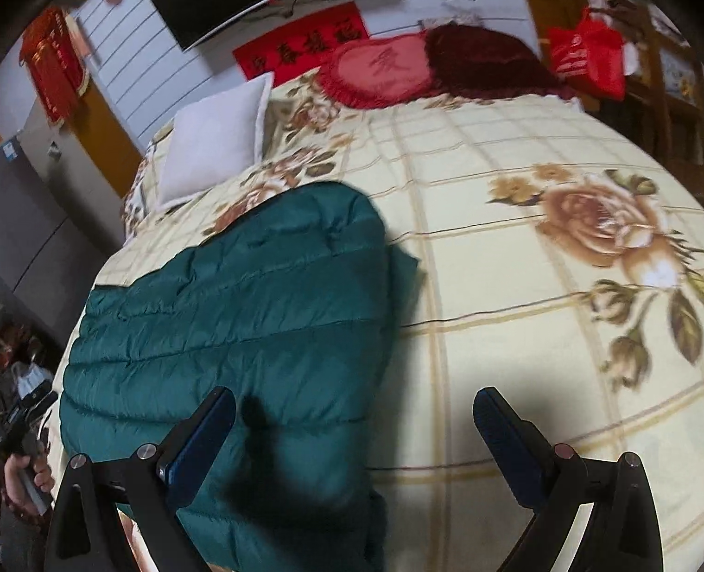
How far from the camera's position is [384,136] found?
48.0 cm

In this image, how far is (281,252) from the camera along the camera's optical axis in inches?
7.15

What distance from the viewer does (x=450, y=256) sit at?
23.1cm

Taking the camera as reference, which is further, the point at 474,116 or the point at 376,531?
the point at 474,116

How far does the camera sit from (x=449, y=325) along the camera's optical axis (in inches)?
7.43

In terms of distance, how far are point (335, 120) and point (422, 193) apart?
2.270 ft

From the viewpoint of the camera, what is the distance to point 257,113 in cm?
71.0

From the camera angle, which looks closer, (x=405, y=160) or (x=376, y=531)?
(x=376, y=531)

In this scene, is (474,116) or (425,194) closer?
(425,194)

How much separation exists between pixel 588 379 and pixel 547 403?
0.033 m

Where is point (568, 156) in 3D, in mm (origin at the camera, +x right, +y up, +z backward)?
(288, 181, -273)

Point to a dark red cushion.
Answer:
(482, 59)

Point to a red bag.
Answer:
(589,49)

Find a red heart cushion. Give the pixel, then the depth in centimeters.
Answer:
(380, 68), 73.4 centimeters

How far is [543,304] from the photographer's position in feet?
0.556

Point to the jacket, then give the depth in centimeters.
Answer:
(255, 314), 14.9 centimeters

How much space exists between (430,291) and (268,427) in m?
0.152

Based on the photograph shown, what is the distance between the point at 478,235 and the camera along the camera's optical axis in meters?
0.235

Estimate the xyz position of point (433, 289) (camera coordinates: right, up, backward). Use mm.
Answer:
(62, -3, -214)

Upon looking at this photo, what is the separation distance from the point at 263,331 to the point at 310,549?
108mm

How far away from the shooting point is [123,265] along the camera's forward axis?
2.084ft
